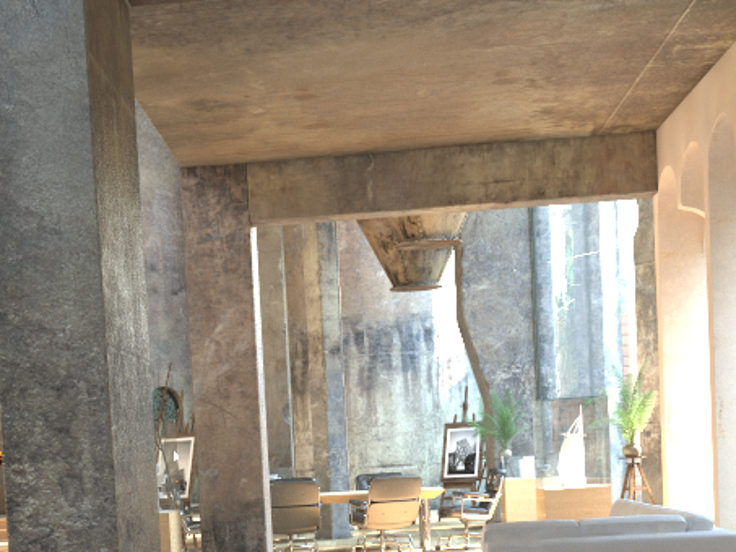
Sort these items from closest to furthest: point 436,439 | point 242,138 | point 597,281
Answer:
point 242,138 → point 436,439 → point 597,281

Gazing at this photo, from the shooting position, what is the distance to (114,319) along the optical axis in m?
5.81

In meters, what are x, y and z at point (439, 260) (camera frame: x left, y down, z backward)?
(-1.08, -0.20, -22.60)

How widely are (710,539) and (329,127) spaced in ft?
18.7

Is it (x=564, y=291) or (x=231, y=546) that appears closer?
(x=231, y=546)

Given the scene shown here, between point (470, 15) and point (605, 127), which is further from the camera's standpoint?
point (605, 127)

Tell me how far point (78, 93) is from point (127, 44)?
1099 millimetres

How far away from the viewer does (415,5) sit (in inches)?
365

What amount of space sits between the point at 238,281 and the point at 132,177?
6787 mm

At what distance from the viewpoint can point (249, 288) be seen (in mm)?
13338

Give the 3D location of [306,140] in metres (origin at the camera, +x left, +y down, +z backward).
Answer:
(0.54, -1.14, -12.74)

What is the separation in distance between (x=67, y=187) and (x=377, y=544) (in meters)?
10.5

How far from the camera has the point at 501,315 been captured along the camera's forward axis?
19.8 metres

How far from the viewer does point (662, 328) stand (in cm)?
1333

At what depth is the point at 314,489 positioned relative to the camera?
15214mm

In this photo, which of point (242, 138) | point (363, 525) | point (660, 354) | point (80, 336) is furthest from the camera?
point (363, 525)

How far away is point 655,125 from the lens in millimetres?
13268

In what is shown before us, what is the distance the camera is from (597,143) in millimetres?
13476

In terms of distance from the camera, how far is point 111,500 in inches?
216

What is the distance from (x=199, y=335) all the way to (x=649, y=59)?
4.68 m

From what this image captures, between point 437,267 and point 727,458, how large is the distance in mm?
11575

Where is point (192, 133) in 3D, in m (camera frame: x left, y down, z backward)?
(1.46, -1.15, -12.16)

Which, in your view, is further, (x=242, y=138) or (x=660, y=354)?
(x=660, y=354)
